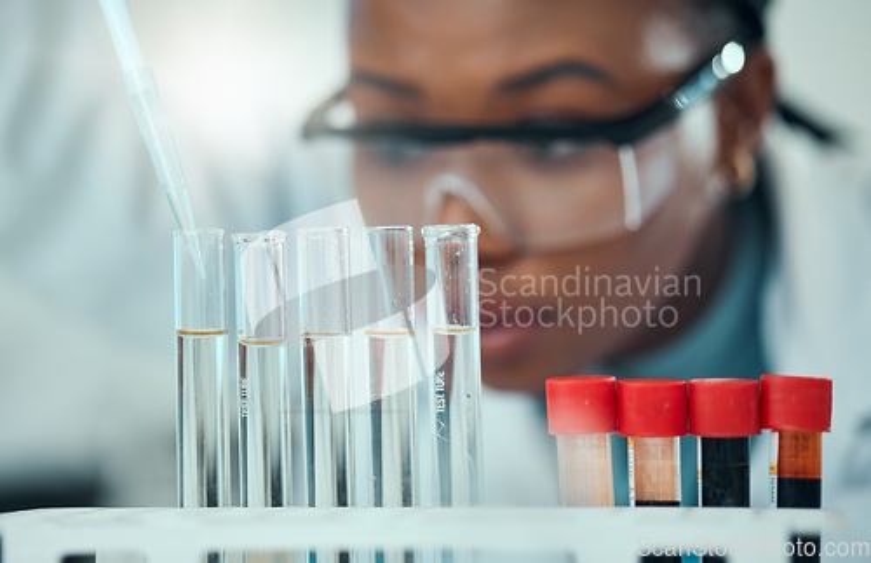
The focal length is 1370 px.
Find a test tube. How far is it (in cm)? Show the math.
Pixel: (455, 361)
Edges: (452, 225), (459, 504)
Size in the image = sqrt((459 - 452)^2 + (504 - 225)^2) = 279 px
Real size ≈ 8.0 cm
Depth = focal length * real size / size in the image = 1370 * 8.0 / 279 = 39.3 cm
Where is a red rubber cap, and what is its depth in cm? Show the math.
Pixel: (582, 405)
Edges: (547, 405), (615, 403)
Size in the image = sqrt((615 - 547)^2 + (405 - 403)^2) = 68 px
Real size ≈ 1.9 cm
Depth = focal length * real size / size in the image = 1370 * 1.9 / 68 = 38.3 cm
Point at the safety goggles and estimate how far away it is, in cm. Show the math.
Pixel: (523, 166)
Edges: (307, 138), (742, 68)
Size in the image = sqrt((742 - 307)^2 + (138 - 68)^2) = 441 px
Real size ≈ 18.8 cm
Depth = focal length * real size / size in the image = 1370 * 18.8 / 441 = 58.4 cm
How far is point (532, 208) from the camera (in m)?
0.585
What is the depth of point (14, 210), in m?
0.607
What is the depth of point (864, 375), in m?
0.573
